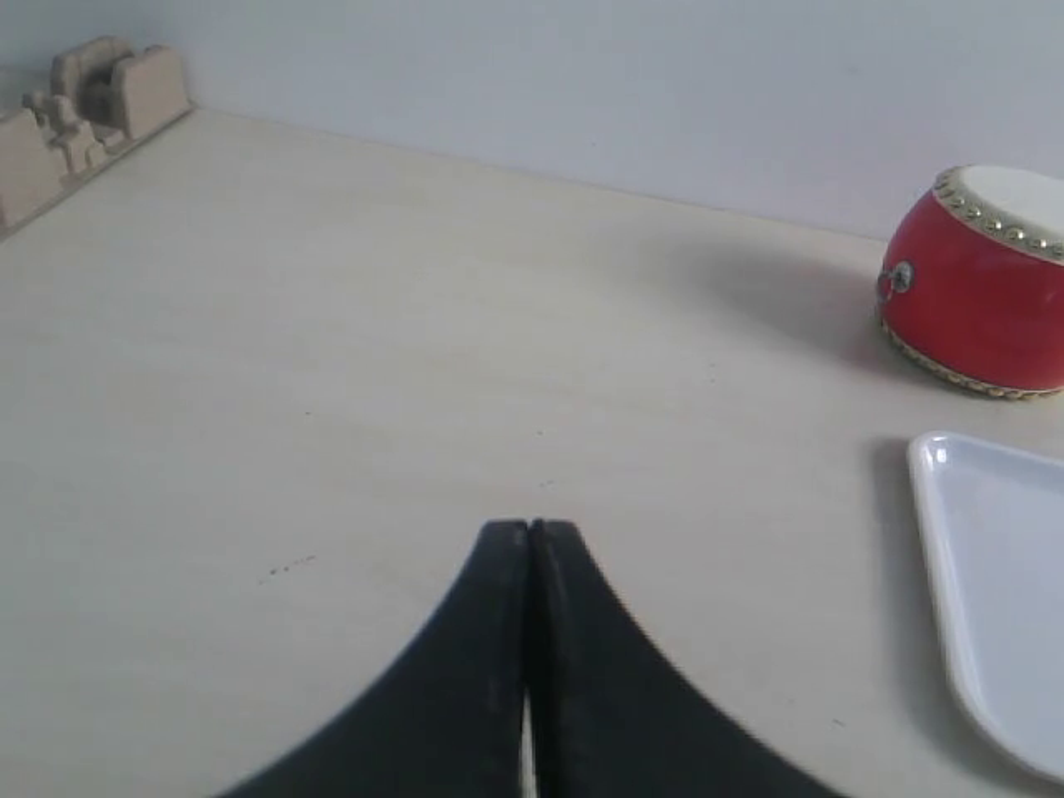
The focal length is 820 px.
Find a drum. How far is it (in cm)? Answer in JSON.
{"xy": [970, 290], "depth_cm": 46.9}
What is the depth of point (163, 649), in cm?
28.8
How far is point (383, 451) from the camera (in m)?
0.384
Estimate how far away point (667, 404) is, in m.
0.446
